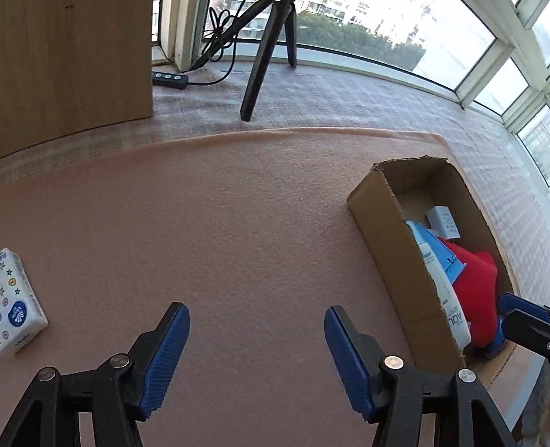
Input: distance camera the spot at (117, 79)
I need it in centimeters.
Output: ~21.2 centimeters
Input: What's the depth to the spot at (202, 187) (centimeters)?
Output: ~24.7 centimeters
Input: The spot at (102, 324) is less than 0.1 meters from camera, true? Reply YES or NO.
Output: NO
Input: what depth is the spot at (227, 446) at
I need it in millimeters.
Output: ~148 millimeters
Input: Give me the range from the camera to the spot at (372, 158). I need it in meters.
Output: ~0.347 meters
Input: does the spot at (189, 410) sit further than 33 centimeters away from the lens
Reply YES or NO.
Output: NO
